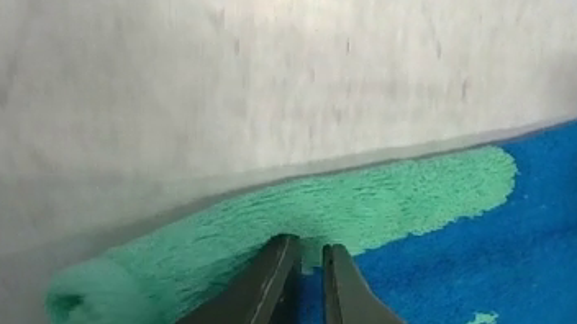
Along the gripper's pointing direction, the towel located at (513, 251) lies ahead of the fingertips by 3 cm.
